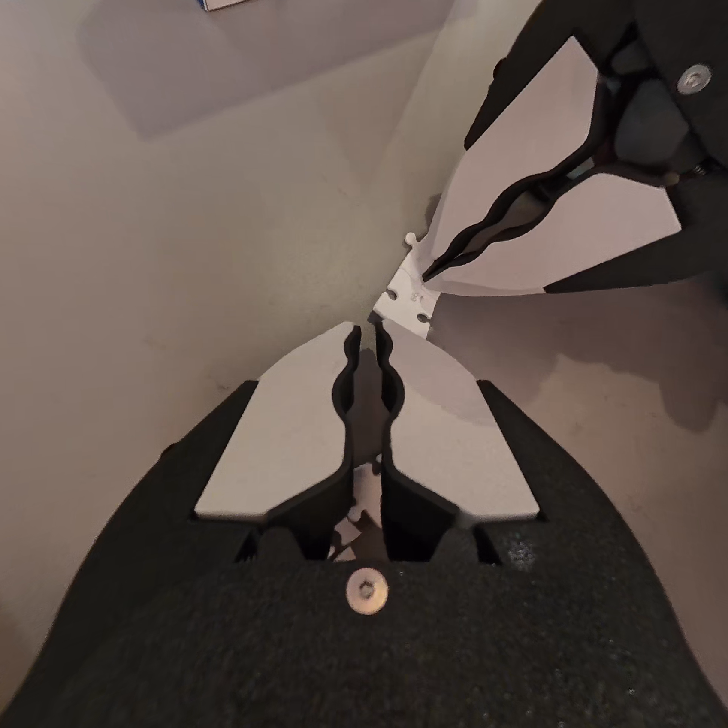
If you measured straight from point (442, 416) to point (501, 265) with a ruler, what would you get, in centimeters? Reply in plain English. Taking depth into account, point (442, 416) and point (501, 265) are 7.5 centimeters apart.
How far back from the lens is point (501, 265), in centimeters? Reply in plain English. Point (501, 265) appears at a camera distance of 12.9 centimeters.
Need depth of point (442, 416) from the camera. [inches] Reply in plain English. The camera sees point (442, 416) at a depth of 3.3 inches.
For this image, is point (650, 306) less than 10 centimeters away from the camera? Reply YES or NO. NO
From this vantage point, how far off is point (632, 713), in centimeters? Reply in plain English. The z-distance from the camera to point (632, 713) is 4.0 centimeters.
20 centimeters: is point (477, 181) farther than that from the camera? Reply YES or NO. NO
